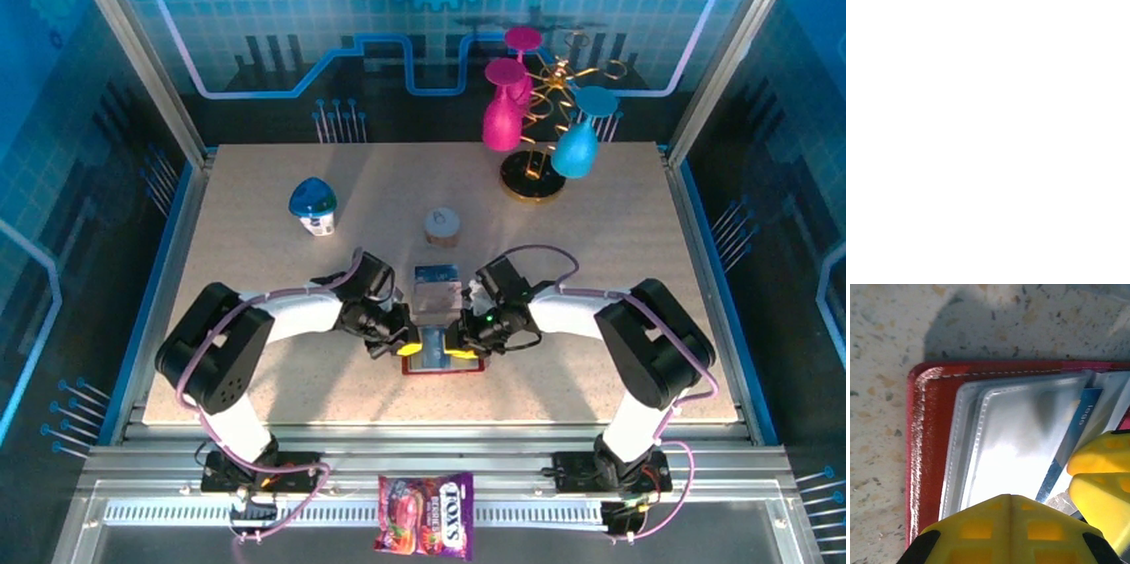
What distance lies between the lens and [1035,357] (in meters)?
0.082

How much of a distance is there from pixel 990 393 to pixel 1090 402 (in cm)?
6.5

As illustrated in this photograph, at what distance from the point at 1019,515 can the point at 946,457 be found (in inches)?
1.17

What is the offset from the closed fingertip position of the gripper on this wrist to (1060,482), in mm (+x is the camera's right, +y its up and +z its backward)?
(39, -6, -58)

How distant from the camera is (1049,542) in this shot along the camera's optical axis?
57 millimetres

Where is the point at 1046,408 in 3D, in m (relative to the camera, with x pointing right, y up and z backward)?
(0.023, 0.006, -0.090)

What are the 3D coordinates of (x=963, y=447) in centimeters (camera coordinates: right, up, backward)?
(-0.9, -0.8, -7.6)

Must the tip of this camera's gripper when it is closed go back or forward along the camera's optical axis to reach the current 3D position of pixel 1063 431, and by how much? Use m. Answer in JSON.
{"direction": "forward", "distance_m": 0.018}

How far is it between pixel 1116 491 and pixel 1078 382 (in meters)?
0.055

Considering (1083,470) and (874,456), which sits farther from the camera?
(1083,470)

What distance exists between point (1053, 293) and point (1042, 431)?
2.08 inches

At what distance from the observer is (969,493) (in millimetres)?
92

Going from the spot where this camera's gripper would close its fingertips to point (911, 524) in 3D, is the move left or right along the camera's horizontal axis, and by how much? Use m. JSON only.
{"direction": "left", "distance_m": 0.038}

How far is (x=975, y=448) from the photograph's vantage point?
7.9cm

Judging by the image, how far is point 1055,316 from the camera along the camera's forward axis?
0.076 metres

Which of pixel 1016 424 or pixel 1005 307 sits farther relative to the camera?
pixel 1016 424

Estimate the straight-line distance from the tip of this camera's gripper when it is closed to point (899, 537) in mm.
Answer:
47

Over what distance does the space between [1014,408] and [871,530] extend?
67 millimetres

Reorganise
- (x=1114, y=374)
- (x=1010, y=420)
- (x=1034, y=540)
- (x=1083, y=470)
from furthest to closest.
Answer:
1. (x=1083, y=470)
2. (x=1114, y=374)
3. (x=1010, y=420)
4. (x=1034, y=540)

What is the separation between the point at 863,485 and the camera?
7.1 centimetres

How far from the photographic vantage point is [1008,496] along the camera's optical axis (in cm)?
8.6

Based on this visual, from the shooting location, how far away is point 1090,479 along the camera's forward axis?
0.114 metres

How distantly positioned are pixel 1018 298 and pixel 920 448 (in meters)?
0.052

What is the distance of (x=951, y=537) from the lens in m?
0.062

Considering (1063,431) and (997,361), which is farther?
(1063,431)

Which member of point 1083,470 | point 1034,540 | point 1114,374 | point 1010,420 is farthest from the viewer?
point 1083,470

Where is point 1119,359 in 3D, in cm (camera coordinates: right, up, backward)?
(7.2, 3.6, -12.1)
